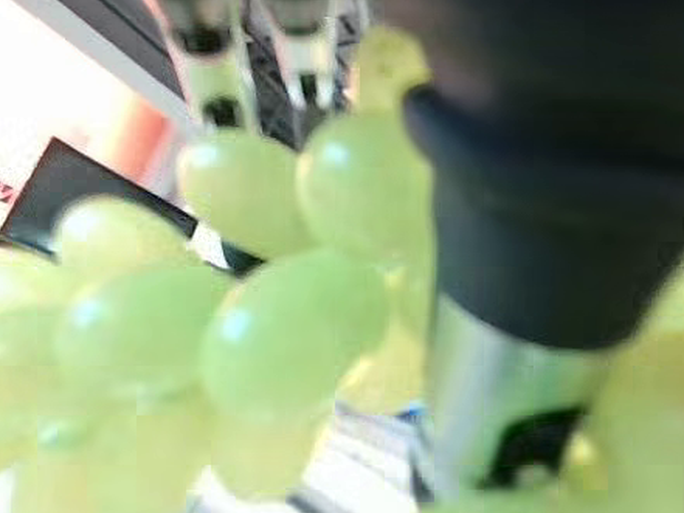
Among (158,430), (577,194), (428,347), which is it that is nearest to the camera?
(577,194)

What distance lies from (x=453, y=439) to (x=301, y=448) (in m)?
0.04

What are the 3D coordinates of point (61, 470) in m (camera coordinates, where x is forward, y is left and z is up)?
(0.087, 0.051, -0.039)

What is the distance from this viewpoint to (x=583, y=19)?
4.1 centimetres

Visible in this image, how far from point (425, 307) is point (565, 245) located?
4.0 centimetres

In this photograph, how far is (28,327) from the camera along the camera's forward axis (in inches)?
2.89

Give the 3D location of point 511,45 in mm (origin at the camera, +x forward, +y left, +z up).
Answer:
(43, -15, 19)

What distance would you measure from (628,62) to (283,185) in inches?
2.29

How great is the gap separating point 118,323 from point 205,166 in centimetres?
3.2

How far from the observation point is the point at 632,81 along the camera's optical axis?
0.137ft

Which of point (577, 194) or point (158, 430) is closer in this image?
point (577, 194)

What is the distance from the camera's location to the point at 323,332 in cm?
6.6

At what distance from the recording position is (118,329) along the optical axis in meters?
0.07

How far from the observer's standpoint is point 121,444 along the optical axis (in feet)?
0.28

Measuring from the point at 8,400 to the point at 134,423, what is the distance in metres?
0.02

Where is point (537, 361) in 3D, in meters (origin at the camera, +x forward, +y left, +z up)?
(0.047, -0.019, -0.010)

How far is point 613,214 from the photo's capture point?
0.126ft

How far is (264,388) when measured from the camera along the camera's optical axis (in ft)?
0.20

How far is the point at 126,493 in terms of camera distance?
0.281 ft

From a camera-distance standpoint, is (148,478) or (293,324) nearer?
(293,324)

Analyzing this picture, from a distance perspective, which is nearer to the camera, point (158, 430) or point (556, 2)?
point (556, 2)

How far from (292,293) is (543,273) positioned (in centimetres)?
3.5

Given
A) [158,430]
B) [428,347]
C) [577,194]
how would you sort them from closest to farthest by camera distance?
[577,194], [428,347], [158,430]
